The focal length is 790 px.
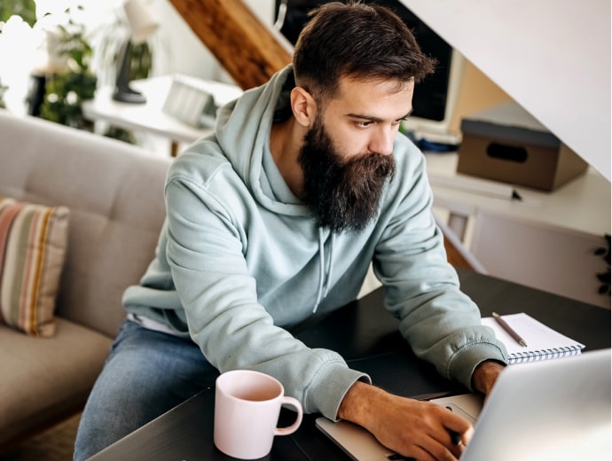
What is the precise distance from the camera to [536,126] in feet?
7.65

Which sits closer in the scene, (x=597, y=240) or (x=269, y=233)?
(x=269, y=233)

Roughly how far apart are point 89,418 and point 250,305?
390mm

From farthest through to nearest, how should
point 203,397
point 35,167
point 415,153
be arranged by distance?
point 35,167
point 415,153
point 203,397

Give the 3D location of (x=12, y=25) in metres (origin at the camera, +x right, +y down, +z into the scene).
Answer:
(-1.24, -0.87, 3.34)

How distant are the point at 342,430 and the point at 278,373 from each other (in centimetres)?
13

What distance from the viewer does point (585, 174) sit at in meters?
2.73

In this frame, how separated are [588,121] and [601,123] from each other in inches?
1.0

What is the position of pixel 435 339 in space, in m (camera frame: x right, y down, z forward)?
(0.21, 0.18, 1.28)

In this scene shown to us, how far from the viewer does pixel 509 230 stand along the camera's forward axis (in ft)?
7.39

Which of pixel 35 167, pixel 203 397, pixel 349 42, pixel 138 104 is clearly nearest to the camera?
pixel 203 397

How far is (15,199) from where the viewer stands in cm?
207

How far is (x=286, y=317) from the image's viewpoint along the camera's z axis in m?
1.49

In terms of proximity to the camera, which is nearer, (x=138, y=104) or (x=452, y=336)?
(x=452, y=336)

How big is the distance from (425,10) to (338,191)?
18.8 inches

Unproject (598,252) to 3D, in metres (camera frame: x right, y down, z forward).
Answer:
(0.80, 0.06, 2.14)

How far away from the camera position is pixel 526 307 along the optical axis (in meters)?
1.53

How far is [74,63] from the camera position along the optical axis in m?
3.73

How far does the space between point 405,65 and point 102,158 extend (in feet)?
3.31

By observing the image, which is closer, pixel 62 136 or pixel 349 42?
pixel 349 42

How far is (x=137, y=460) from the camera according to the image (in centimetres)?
93

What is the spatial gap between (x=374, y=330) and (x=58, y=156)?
3.49 ft

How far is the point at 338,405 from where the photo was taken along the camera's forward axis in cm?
103
